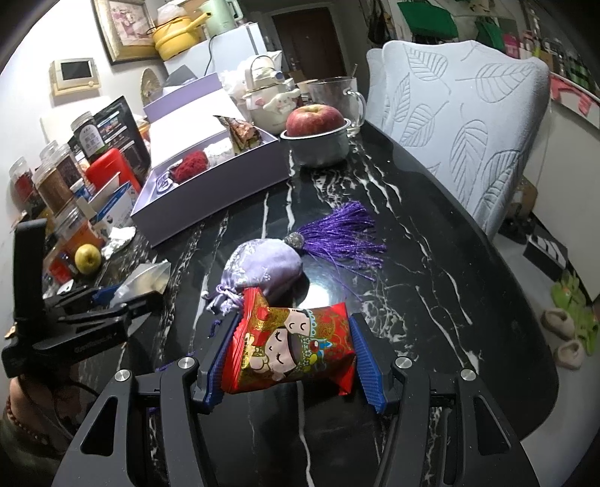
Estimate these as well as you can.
camera distance difference the spot at column 373, row 110 vs the spot at column 146, row 105: 8.8 inches
the spot at column 109, row 242 camera distance: 12.7 inches
farther one between the spot at column 330, row 427 and the spot at column 384, row 188: the spot at column 384, row 188
which farther the spot at column 386, row 324 vs the spot at column 330, row 293: the spot at column 330, row 293
